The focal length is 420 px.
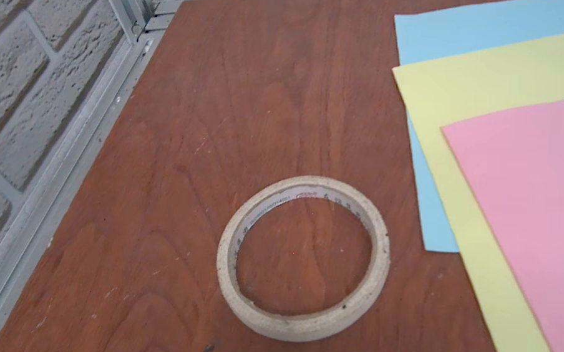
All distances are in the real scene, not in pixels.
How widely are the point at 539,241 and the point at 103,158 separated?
31.3 cm

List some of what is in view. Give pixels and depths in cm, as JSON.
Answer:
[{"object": "tape roll", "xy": [304, 257], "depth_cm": 23.3}]

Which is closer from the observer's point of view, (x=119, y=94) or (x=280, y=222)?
(x=280, y=222)

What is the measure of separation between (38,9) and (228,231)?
0.769 ft

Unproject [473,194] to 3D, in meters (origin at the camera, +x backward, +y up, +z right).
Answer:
(-0.232, -0.010, 0.105)

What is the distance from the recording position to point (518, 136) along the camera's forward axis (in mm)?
249

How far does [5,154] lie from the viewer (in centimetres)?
30.0

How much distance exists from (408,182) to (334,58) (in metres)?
0.137

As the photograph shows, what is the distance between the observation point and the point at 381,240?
0.217 metres

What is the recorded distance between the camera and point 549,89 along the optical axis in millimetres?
267

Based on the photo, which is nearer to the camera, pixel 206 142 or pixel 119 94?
pixel 206 142

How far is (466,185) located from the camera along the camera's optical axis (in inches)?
9.31

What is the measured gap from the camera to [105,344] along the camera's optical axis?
23.3 centimetres

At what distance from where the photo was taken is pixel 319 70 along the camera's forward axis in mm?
340

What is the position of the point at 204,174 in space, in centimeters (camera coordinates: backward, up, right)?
(-29.9, 0.0, -5.5)

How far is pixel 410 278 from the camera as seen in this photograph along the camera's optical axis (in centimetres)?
21.1

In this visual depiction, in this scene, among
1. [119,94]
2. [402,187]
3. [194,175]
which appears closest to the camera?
[402,187]

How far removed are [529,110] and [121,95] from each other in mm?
333
